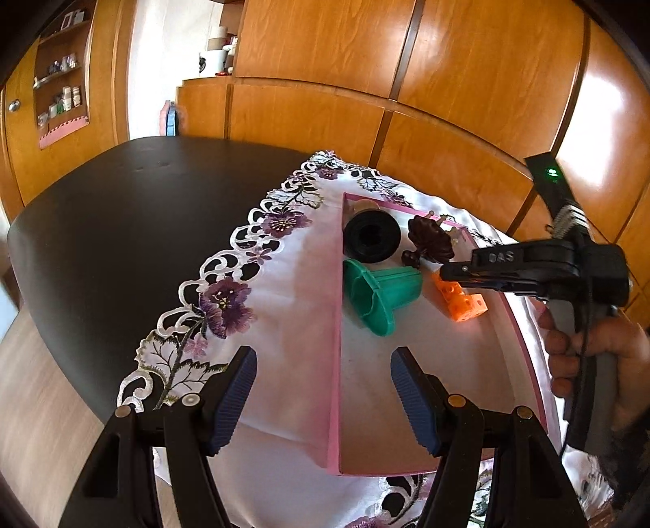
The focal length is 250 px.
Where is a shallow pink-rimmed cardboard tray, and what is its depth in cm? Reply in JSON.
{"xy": [479, 358], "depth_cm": 20.1}
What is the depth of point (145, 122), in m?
1.027
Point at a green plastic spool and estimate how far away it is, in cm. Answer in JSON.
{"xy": [380, 292], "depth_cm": 18.4}
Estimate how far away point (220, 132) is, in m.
0.544
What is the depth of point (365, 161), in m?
0.511
